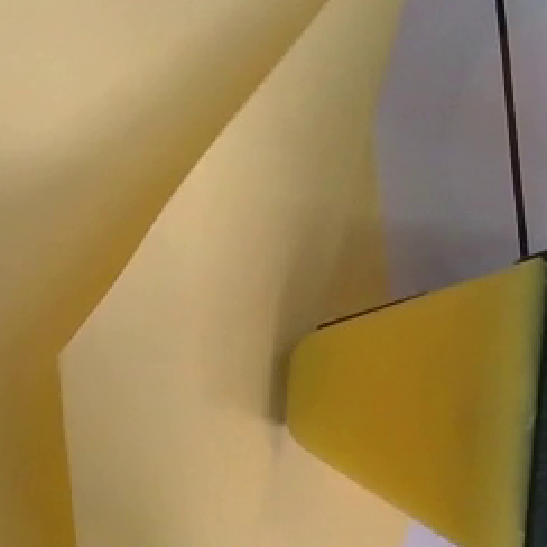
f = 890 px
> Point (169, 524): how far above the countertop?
About 0.0 centimeters
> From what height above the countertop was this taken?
About 10.1 centimeters
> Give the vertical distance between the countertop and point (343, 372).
About 2.7 centimeters
